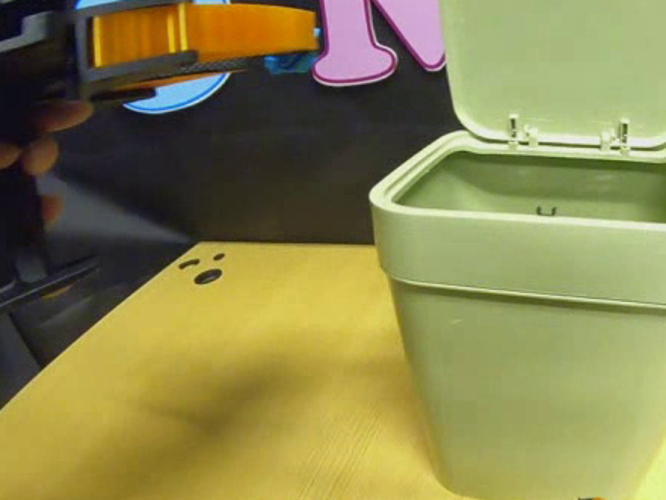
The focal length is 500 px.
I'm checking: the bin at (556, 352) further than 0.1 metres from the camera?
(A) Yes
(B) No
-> A
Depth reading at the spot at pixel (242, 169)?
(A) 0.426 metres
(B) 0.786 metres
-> B
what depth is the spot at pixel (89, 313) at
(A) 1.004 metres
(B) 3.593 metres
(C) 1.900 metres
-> A
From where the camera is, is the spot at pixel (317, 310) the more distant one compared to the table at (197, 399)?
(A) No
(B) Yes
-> B
